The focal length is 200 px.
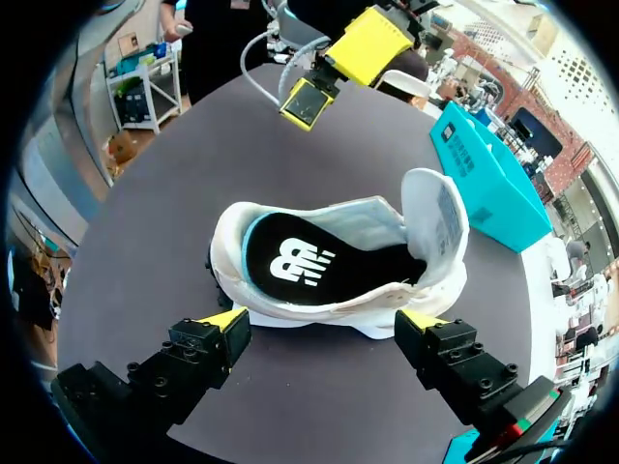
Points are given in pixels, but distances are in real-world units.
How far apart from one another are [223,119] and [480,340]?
0.632 metres

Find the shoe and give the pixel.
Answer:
(319, 290)

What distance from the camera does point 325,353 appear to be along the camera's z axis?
0.189 m

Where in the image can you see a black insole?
(309, 261)

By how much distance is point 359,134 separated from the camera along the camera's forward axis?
39.7cm

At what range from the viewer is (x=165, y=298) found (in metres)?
0.169

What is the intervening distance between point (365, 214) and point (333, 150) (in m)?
0.233

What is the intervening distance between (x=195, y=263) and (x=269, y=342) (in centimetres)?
12.0

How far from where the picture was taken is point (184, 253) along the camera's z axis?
19.9cm

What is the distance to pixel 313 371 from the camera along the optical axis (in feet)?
0.578

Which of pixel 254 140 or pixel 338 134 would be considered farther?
pixel 338 134

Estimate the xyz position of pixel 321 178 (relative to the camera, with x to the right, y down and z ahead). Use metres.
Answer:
(-0.004, -0.091, 0.303)

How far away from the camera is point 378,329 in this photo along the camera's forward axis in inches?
7.51

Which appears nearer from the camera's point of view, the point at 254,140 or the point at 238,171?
the point at 238,171

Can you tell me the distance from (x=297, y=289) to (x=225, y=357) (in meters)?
0.069

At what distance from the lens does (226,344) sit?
0.074 meters

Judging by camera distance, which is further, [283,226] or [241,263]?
[283,226]

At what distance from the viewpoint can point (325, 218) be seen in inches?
6.49

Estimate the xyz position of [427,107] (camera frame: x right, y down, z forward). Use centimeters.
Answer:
(218.1, -272.4, 322.2)
